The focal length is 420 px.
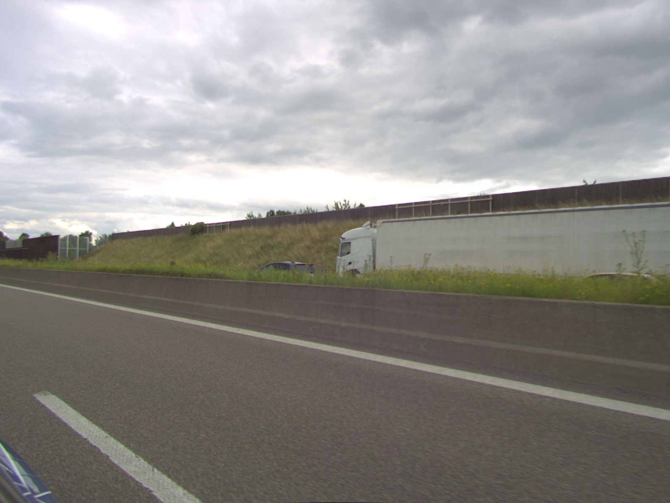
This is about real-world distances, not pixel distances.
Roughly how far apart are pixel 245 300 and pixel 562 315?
6.47 metres

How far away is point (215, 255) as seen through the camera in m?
58.1

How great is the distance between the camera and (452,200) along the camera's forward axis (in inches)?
1605

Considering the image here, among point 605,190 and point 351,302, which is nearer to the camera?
point 351,302

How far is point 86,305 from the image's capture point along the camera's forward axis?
13.3 meters

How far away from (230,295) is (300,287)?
2.34m

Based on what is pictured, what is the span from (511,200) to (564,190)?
422 cm

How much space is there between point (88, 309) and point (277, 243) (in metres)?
39.2

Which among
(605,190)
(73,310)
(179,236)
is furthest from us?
(179,236)

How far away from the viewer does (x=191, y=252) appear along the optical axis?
65306 millimetres

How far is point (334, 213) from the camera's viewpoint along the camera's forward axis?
51209 mm

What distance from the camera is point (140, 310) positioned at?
39.5 ft

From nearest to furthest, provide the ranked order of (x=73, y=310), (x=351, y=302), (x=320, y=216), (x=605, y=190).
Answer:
(x=351, y=302)
(x=73, y=310)
(x=605, y=190)
(x=320, y=216)

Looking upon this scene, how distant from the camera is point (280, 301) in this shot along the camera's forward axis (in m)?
8.64

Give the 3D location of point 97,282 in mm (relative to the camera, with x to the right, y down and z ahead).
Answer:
(-8829, 1110, 15664)

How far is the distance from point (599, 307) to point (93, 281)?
16.5 m

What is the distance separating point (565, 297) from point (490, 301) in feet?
3.00

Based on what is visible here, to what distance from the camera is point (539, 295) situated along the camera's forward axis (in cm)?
555

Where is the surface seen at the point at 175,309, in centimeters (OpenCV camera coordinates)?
(-430, 151, 1134)

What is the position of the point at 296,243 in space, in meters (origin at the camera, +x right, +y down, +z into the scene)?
(-4.50, -0.93, 49.38)

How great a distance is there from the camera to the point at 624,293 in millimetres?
5019

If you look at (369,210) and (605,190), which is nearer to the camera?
(605,190)
